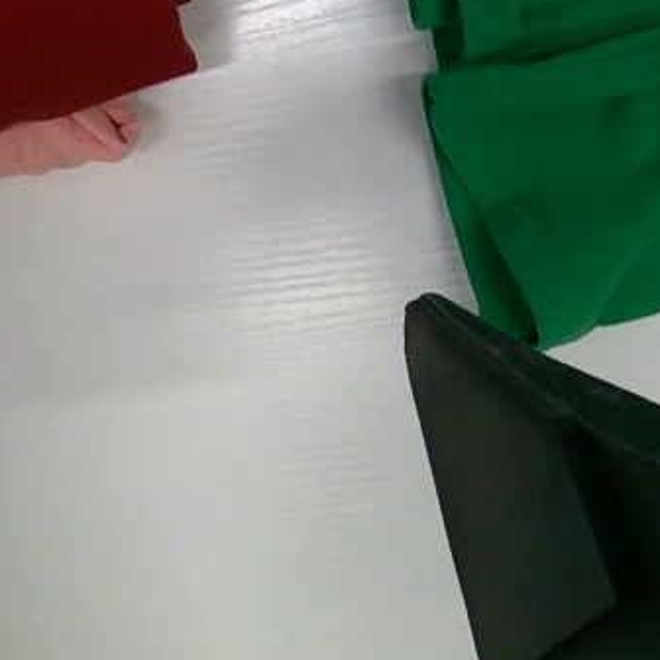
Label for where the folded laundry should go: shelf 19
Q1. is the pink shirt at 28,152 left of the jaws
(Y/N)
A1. Y

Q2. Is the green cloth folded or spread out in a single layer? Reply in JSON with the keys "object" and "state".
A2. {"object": "green cloth", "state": "folded"}

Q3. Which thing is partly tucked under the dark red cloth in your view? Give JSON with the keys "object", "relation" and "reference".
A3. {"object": "pink cloth", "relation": "under", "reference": "dark red cloth"}

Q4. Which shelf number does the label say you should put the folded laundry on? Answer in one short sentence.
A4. The label says shelf 19.

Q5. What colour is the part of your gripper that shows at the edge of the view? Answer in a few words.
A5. Black or very dark grey.

